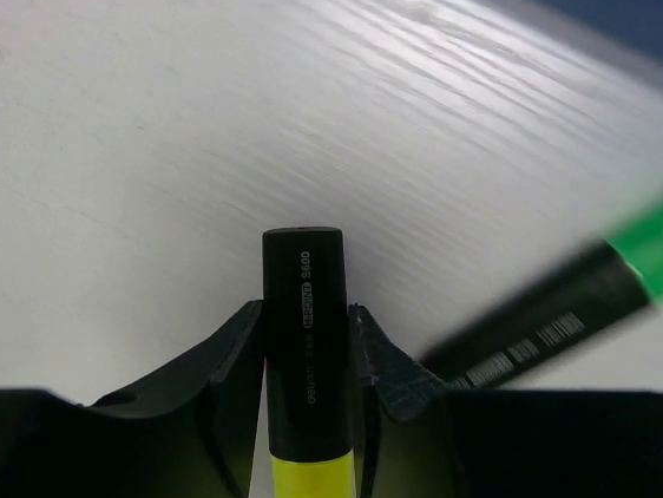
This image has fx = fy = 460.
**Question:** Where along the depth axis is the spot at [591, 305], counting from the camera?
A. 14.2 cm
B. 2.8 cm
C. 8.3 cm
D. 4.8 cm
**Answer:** A

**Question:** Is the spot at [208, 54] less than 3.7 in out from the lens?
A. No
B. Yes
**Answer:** A

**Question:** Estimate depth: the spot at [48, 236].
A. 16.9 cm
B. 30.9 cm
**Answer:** A

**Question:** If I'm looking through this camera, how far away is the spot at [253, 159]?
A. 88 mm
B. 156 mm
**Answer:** B

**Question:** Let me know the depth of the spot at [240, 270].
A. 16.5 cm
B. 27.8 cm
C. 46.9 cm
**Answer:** A

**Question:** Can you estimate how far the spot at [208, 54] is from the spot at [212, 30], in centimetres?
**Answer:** 0.8 cm

